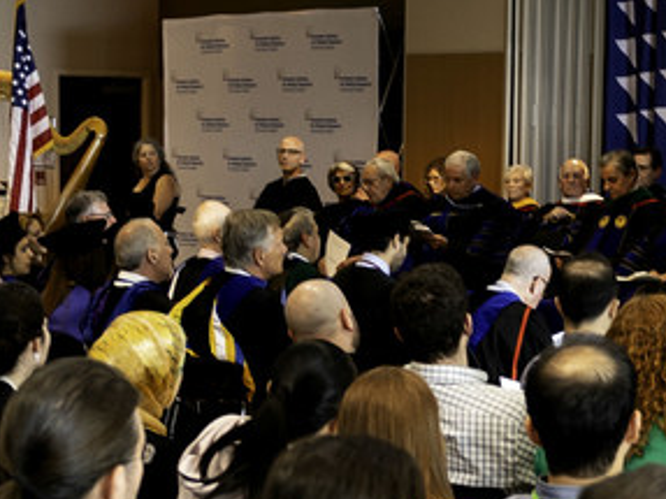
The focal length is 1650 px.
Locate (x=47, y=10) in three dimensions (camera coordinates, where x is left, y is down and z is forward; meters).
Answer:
(2.83, -2.37, 16.46)

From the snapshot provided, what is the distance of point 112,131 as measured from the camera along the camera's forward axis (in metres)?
17.0

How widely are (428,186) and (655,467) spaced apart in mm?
9725

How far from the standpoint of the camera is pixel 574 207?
33.1 ft

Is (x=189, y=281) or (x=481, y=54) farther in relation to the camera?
(x=481, y=54)

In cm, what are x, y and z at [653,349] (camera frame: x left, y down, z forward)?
(-78, 24, 400)

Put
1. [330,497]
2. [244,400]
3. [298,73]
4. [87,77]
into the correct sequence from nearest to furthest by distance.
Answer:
[330,497], [244,400], [298,73], [87,77]

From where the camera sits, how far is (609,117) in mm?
11490

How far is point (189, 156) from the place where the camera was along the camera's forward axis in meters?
14.9

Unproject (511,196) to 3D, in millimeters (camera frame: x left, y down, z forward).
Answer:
(-1136, -339, 10408)

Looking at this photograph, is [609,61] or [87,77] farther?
[87,77]

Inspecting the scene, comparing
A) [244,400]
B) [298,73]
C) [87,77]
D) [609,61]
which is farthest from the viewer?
[87,77]

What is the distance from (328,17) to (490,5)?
207 cm

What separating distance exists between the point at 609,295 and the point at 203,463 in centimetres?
201

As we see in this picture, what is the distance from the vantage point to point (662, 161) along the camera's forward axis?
1077 cm

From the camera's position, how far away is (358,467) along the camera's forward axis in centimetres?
209

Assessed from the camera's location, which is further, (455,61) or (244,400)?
(455,61)

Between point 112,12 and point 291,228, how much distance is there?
32.9 feet

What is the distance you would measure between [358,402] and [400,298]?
1.24 m

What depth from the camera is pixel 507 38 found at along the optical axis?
11.5 metres

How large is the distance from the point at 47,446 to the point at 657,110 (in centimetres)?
927

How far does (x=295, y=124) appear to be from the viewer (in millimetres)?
13658

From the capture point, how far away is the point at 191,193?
14916mm
